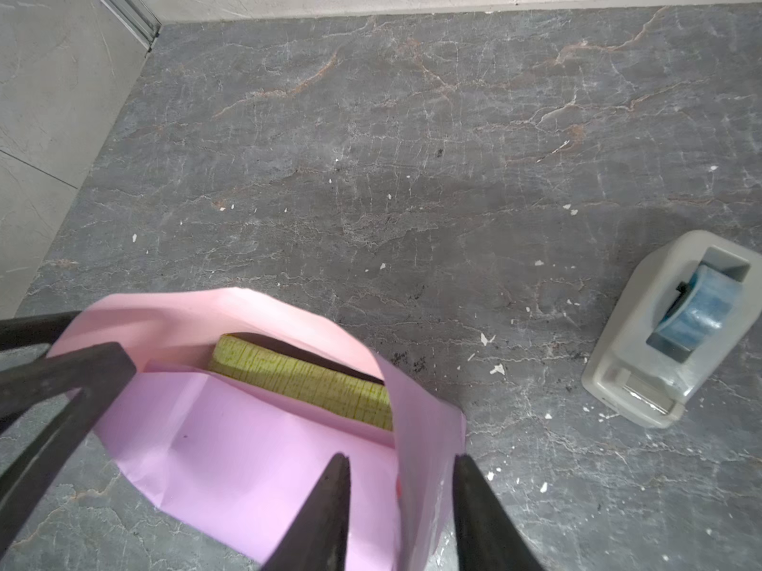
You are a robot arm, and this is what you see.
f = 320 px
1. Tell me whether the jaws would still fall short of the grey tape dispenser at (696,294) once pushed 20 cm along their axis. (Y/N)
N
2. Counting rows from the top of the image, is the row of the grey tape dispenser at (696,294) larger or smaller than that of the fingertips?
smaller
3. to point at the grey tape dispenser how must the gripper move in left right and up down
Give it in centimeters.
right: 17.0 cm, up: 0.1 cm
